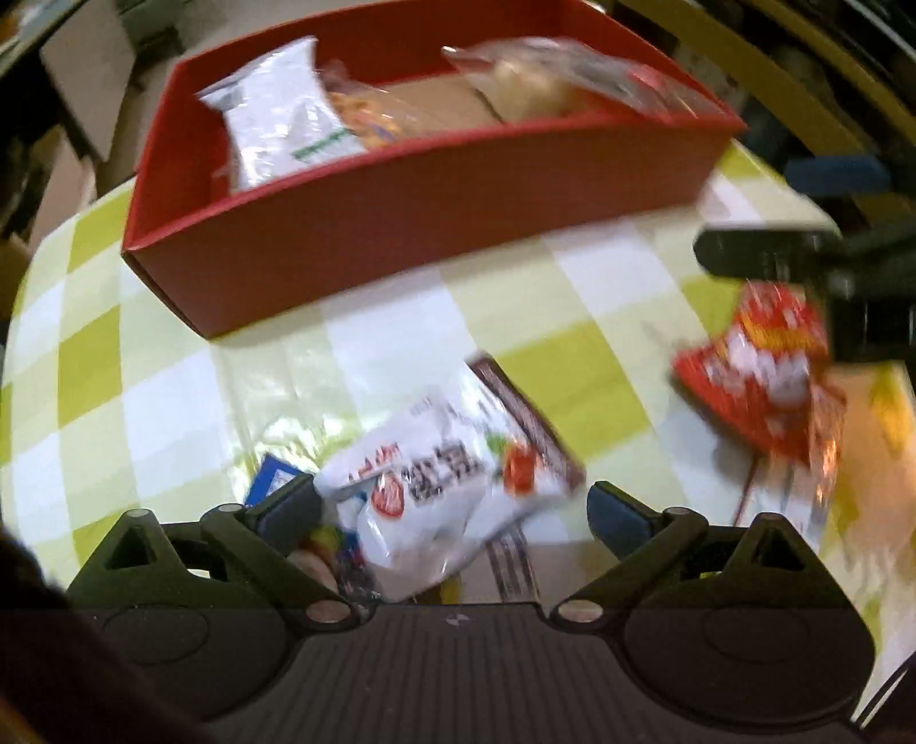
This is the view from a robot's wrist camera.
- Which vertical rule-of-thirds line is the red box located at 230,262 farther from: right or left? Format: JSON
- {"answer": "right"}
- To bring the red packet located at 758,375 horizontally closer to the white packet located at 469,460, is moving it leftward in the image the wrong way? Format: JSON
- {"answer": "no"}
- Suppose a light puff of air blows the white packet located at 469,460 slightly toward the camera's left. Do the white packet located at 469,460 and the red packet located at 758,375 end up further apart or closer together? Format: JSON
- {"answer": "further apart"}
- Sorting the image centre and the red box located at 230,262 by x descending, which comes first, the centre or the object? Format: JSON
- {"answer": "the centre"}
